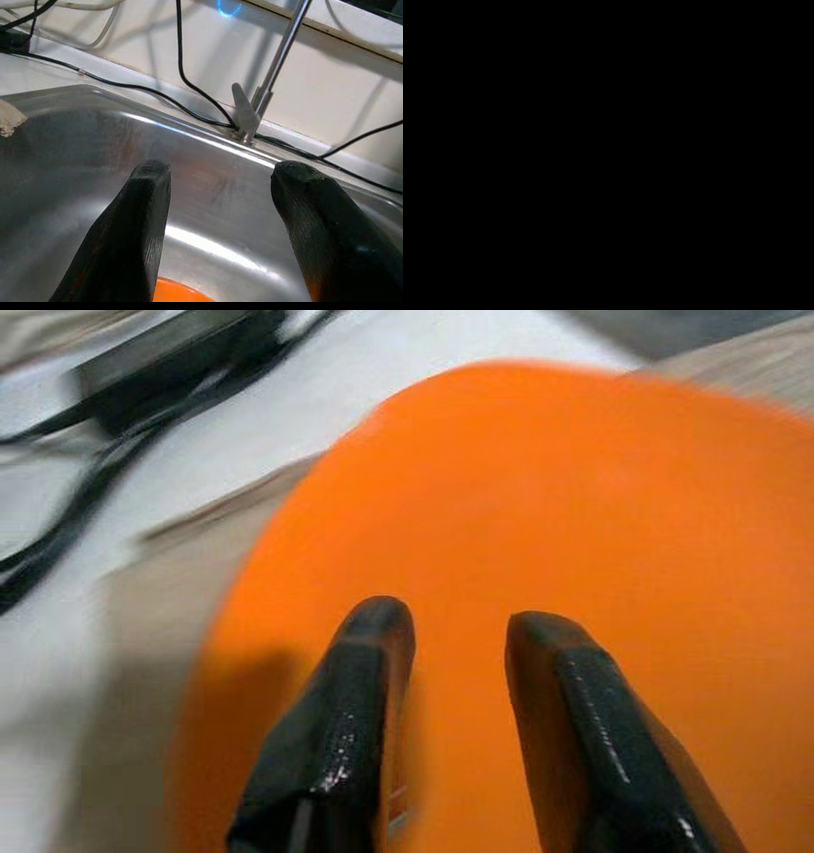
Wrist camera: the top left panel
I'd like the distance from the camera to the spot at (50, 136). Tell me briefly.
Answer:
0.298 m or so.
Camera distance of the spot at (258, 47)? Tell me briefly.
Answer:
That's 0.436 m.
What distance is the spot at (314, 18) from the camera at? Tell me briefly.
Answer:
That's 0.382 m.
